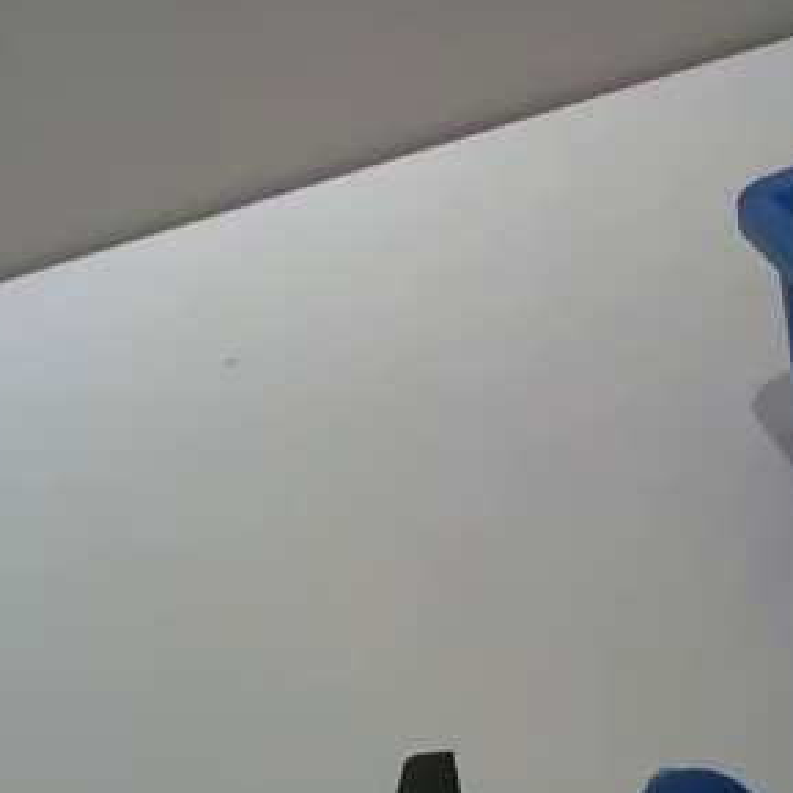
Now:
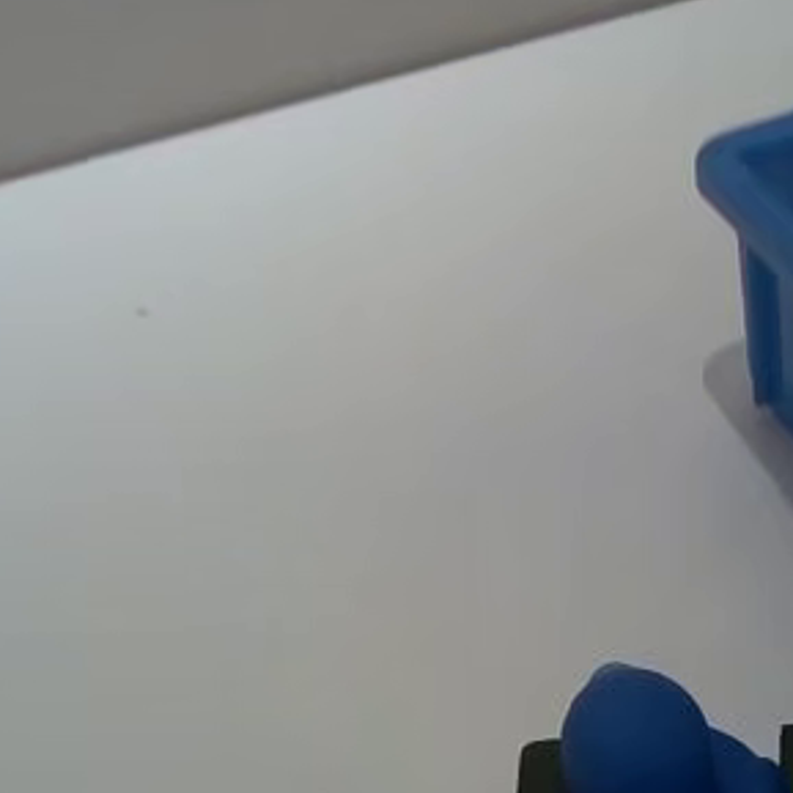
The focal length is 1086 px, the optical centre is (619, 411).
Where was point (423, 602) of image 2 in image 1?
[495, 622]
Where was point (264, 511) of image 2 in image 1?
[347, 543]
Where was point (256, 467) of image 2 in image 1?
[338, 503]
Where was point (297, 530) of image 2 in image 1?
[378, 560]
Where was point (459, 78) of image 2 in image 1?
[517, 136]
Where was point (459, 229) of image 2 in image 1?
[520, 278]
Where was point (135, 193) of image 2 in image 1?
[220, 255]
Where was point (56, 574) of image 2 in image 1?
[160, 605]
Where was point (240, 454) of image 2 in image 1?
[323, 491]
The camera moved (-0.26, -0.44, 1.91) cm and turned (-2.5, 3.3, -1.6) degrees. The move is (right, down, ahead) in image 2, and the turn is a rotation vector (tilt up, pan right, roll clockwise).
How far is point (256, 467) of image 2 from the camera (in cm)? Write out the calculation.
Same point in image 1: (338, 503)
Lens distortion: small
With the camera's turn undone = (338, 503) rotated by (2.5, -3.3, 1.6) degrees = (269, 448)
Shift in y = 448 - 467 = -19 px
Pixels from centre = 448 - 411 = 37 px
Depth = (focal length × move down - pixels from centre × move ahead) / shift = (1086 × (-0.44) - 37 × 1.91) / (-19) = (-477.84 - 70.67) / (-19) = -548.51 / (-19) = 28.9 cm
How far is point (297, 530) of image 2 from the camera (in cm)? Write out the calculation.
Same point in image 1: (378, 560)
Lens distortion: small
With the camera's turn undone = (378, 560) rotated by (2.5, -3.3, 1.6) degrees = (309, 506)
Shift in y = 506 - 530 = -24 px
Pixels from centre = 506 - 411 = 95 px
Depth = (focal length × move down - pixels from centre × move ahead) / shift = (1086 × (-0.44) - 95 × 1.91) / (-24) = (-477.84 - 181.45) / (-24) = -659.29 / (-24) = 27.5 cm
